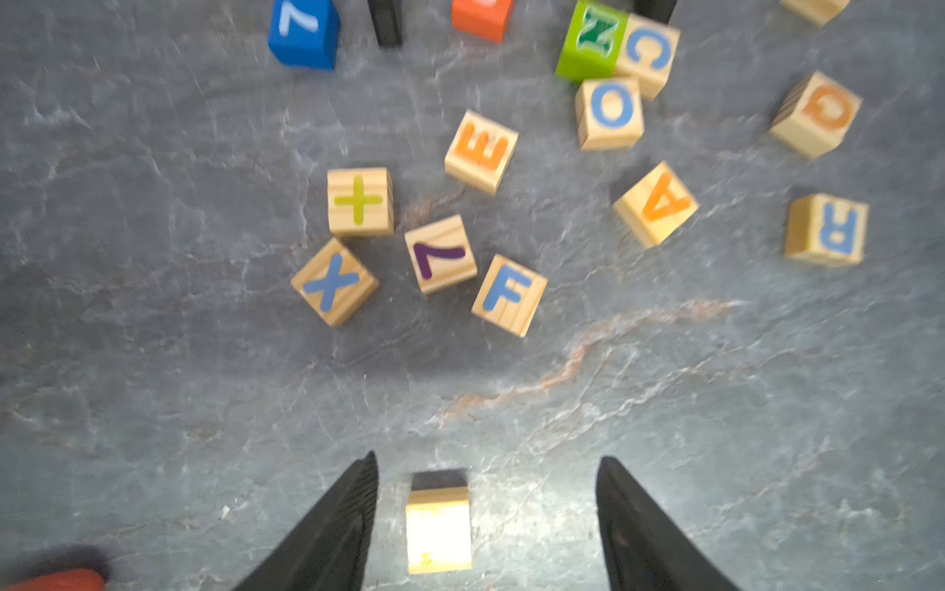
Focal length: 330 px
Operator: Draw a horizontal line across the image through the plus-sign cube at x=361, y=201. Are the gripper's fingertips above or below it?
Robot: below
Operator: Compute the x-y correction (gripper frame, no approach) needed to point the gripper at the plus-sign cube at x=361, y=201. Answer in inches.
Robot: 2.3 left, 2.0 up
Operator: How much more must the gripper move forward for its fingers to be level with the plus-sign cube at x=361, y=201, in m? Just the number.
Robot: 0.107
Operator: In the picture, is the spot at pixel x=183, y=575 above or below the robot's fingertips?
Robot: below
